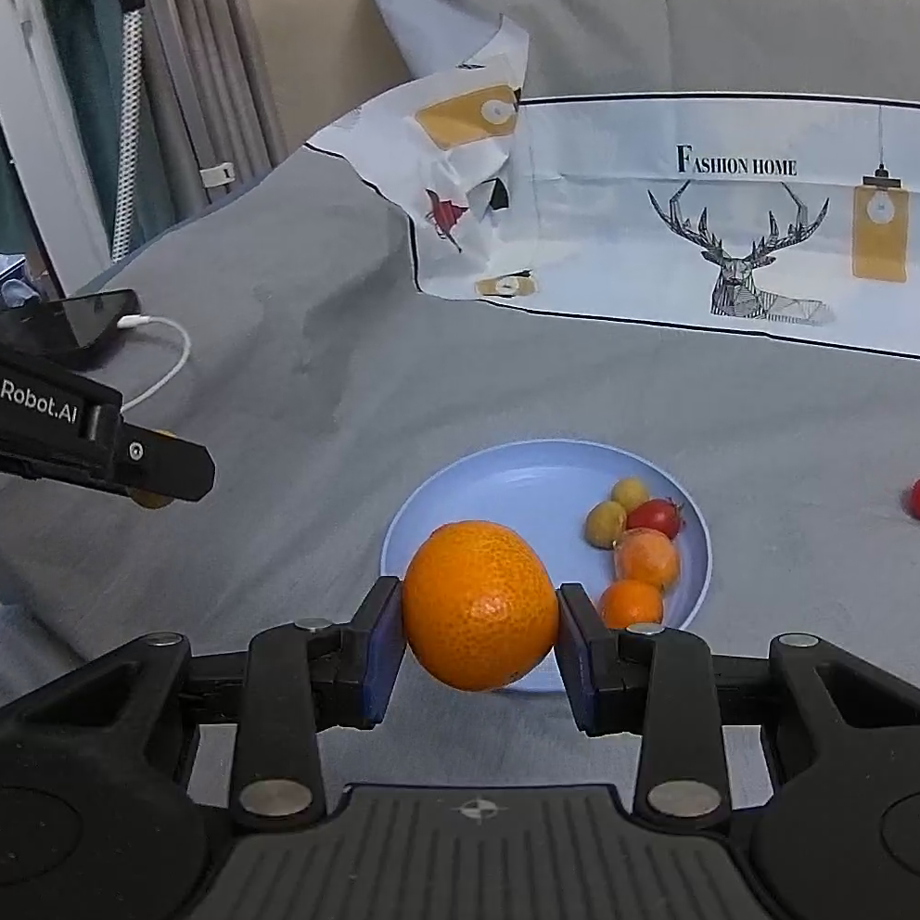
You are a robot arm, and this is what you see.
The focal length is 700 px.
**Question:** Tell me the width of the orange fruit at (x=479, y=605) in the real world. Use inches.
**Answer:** 1.1 in

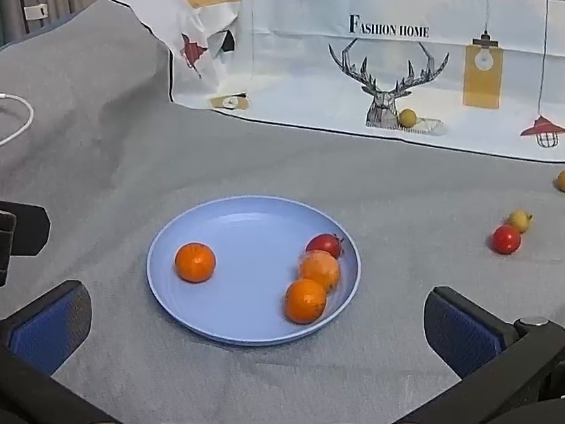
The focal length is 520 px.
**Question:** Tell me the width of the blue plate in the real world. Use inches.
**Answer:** 7.6 in

